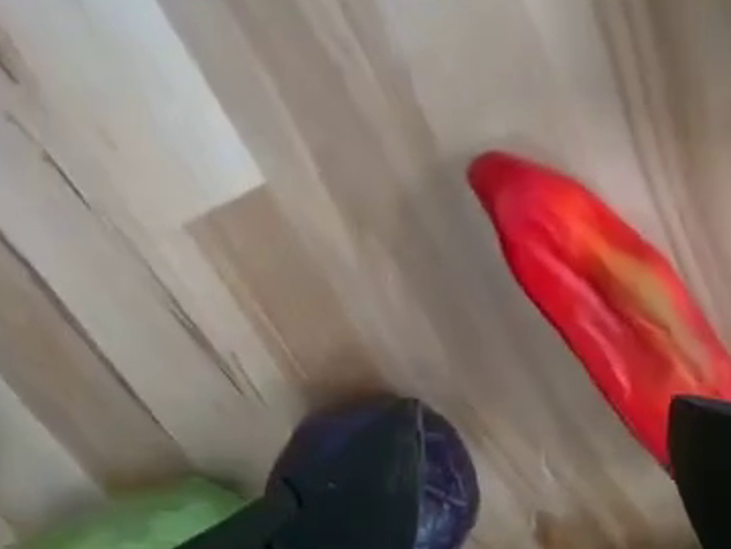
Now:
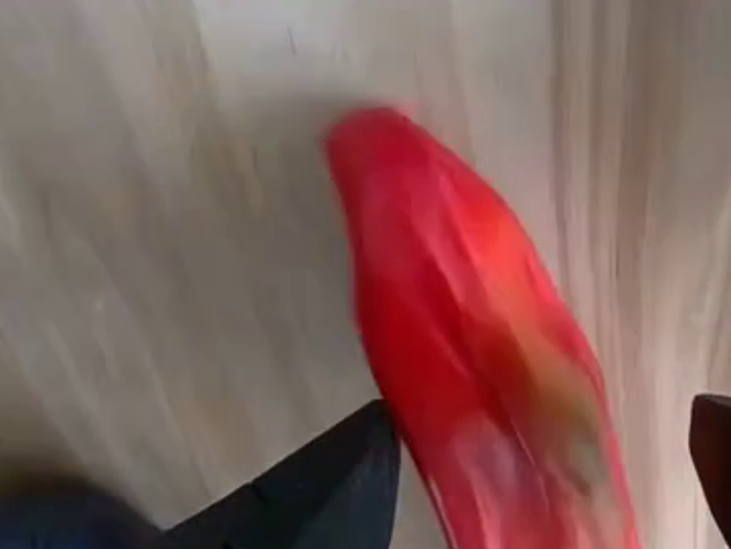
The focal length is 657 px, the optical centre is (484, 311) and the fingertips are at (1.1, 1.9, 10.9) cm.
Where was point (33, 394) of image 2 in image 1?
[356, 332]
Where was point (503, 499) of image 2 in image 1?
[618, 345]
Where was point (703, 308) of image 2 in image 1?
out of view
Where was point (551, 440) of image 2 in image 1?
[637, 306]
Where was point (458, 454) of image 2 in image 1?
[582, 322]
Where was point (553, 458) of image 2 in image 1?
[641, 315]
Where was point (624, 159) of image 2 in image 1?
[675, 129]
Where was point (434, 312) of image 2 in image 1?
[549, 252]
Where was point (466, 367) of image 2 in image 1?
[574, 276]
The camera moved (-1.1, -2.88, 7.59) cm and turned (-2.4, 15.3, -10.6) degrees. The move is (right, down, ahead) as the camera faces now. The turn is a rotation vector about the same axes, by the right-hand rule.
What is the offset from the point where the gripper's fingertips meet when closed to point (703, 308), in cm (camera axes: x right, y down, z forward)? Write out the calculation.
In image 1: out of view, so can't triangulate
Depth ~ 12.8 cm
Right of the camera = (x - centre x) * depth / focal length = (703 - 484) * 12.8 / 657 = 4.3 cm
Down from the camera = (y - centre y) * depth / focal length = (308 - 311) * 12.8 / 657 = -0.1 cm
From the fingertips = (right, down, depth) - fingertips = (4.3, -0.1, 12.8) - (1.1, 1.9, 10.9) = (3.2, -2.0, 1.9) cm
Between the fingers? no
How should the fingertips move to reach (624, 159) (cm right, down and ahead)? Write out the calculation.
In image 1: (675, 129)
Lens distortion: small
Without the rotation = (675, 129) rotated by (2.4, -15.3, 10.6) degrees = (528, 129)
Parallax in x = 528 - 624 = -96 px
Pixels from centre = 528 - 484 = 44 px
Depth = (focal length * move right - pixels from centre * move ahead) / parallax = (657 * (-1.1) - 44 * 7.59) / (-96) = (-722.7 - 333.96) / (-96) = -1056.66 / (-96) = 11.0 cm
Right of the camera = (x - centre x) * depth / focal length = (624 - 484) * 11.0 / 657 = 2.3 cm
Down from the camera = (y - centre y) * depth / focal length = (159 - 311) * 11.0 / 657 = -2.5 cm
From the fingertips = (right, down, depth) - fingertips = (2.3, -2.5, 11.0) - (1.1, 1.9, 10.9) = (1.2, -4.4, 0.1) cm
Between the fingers? no
